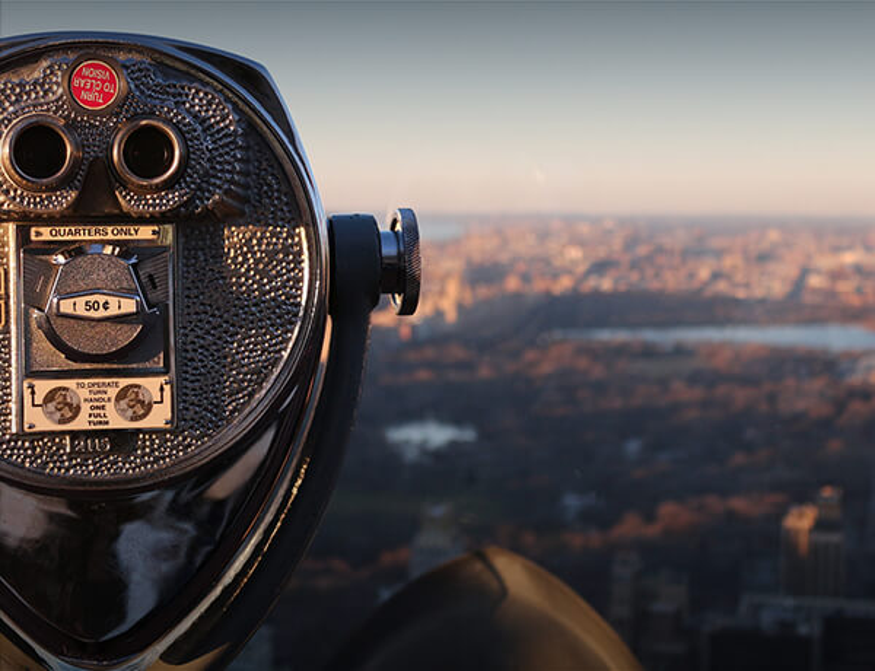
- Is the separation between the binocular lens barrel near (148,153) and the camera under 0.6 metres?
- no
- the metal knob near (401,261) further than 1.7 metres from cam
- no
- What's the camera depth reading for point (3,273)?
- Around 0.891 metres.
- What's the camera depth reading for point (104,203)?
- Close to 0.902 metres.
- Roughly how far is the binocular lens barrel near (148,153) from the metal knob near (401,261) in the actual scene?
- Around 0.180 metres.
